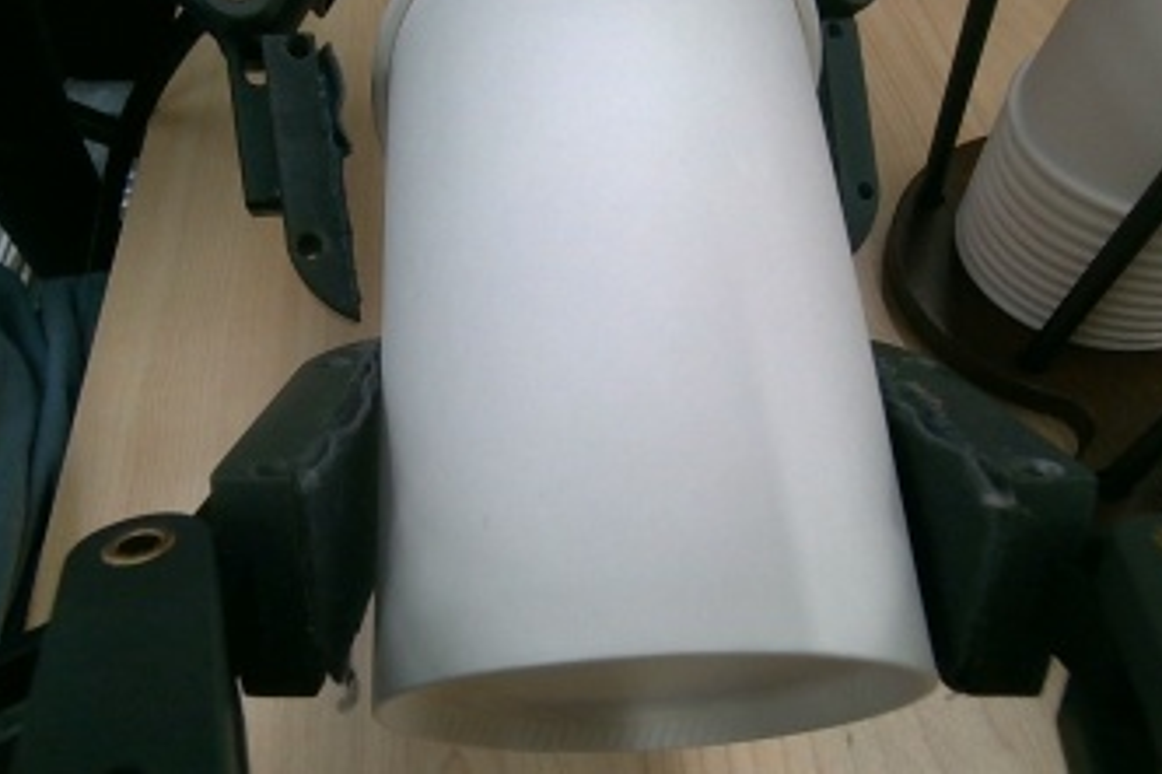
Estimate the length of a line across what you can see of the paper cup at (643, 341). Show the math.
True size ≈ 5.0 cm
Edges: (386, 341), (866, 341)
Apparent size = 866 - 386 = 480 px
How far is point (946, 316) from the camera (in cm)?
22.1
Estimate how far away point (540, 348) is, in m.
0.07
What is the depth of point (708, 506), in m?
0.06
